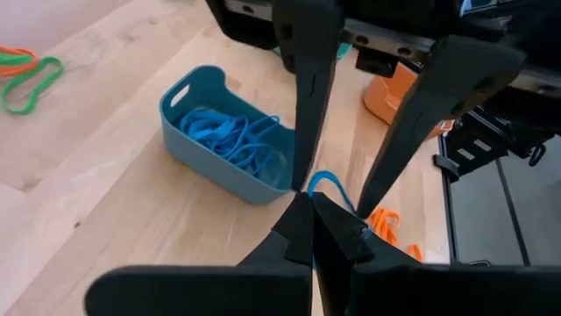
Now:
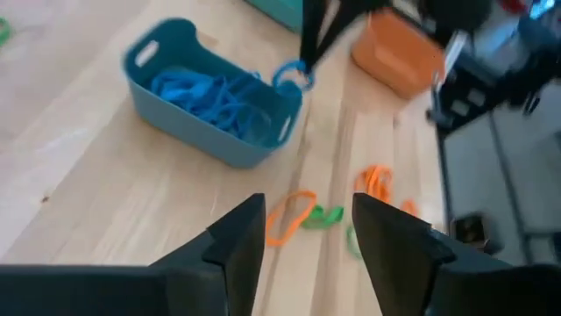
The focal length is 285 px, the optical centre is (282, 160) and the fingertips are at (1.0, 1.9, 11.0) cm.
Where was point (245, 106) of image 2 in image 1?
[264, 147]
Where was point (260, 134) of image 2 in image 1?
[276, 174]
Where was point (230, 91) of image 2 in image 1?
[251, 132]
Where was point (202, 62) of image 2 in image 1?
[228, 104]
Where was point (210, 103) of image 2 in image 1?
[232, 142]
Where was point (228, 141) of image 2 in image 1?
[246, 180]
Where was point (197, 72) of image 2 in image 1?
[222, 113]
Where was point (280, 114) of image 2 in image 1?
[296, 156]
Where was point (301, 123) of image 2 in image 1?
[315, 164]
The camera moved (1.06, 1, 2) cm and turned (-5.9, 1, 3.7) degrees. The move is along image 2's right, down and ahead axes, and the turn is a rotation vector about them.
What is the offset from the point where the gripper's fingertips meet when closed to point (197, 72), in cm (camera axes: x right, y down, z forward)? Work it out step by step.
Same point in image 1: (222, 113)
Lens distortion: small
Without the rotation = (222, 113) rotated by (5.9, -1, -3.7) degrees = (211, 86)
Shift in x = 211 − 197 = 14 px
Pixels from centre = 211 − 282 = -71 px
Depth = (focal length × move right − pixels from centre × move ahead) ÷ shift = (285 × 1.06 − (-71) × 2) ÷ 14 = (302.1 − (-142)) ÷ 14 = 444.1 ÷ 14 = 31.7 cm
Right of the camera = (x − centre x) × depth ÷ focal length = (197 − 282) × 31.7 ÷ 285 = -9.5 cm
Down from the camera = (y − centre y) × depth ÷ focal length = (72 − 160) × 31.7 ÷ 285 = -9.8 cm
Offset = (right, down, depth) − fingertips = (-9.5, -9.8, 31.7) − (1.0, 1.9, 11.0) = (-10.5, -11.7, 20.7) cm
Between the fingers? no
